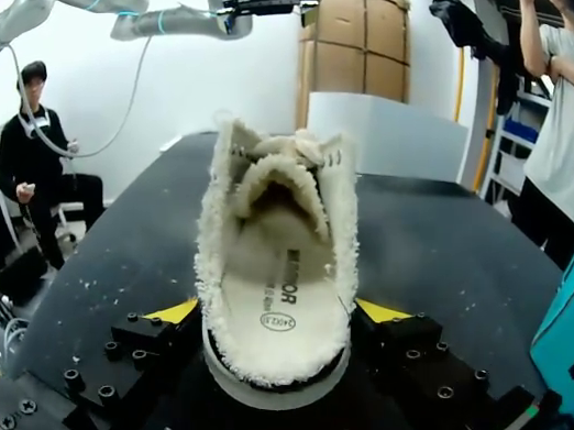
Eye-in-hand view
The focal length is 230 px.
(1) Which of these is closer to the viewer: the spot at pixel x=361, y=194 or the white insole at x=276, y=291? Tell me briefly.
Solution: The white insole at x=276, y=291 is closer.
(2) I need to know: is the spot at pixel x=213, y=146 nearer the camera than the spot at pixel x=382, y=169 is?
Solution: nope
(3) From this vantage point, how far off is the spot at pixel x=267, y=31? Tell me briefly.
Solution: Looks like 1169 millimeters.
(4) which one closer to camera, the spot at pixel x=407, y=73 or the spot at pixel x=103, y=339? Tell me briefly.
Solution: The spot at pixel x=103, y=339, by the look of it.
(5) What's the depth to the spot at pixel x=452, y=123? Tell me briefly.
Solution: It's roughly 373 millimeters from the lens.
(6) What is the Euclidean distance between the white insole at x=276, y=291 and the spot at pixel x=267, y=31? Tell me briefly.
Solution: Roughly 1632 millimeters in a straight line.
